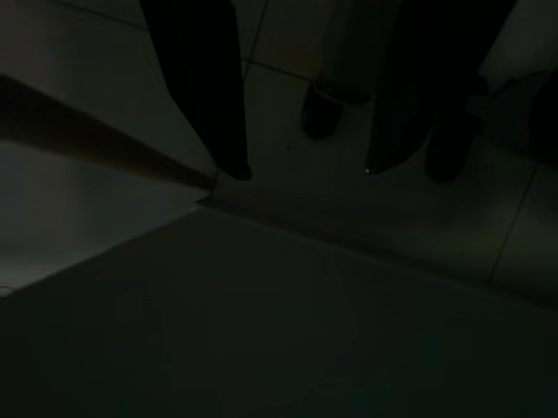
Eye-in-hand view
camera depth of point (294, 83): 25.0 inches.
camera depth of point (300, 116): 25.3 inches.
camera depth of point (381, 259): 24.6 inches.
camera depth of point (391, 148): 3.6 inches.
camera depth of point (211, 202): 25.2 inches.
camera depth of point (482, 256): 26.8 inches.
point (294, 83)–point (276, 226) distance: 10.5 inches.
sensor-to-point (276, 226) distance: 24.7 inches.
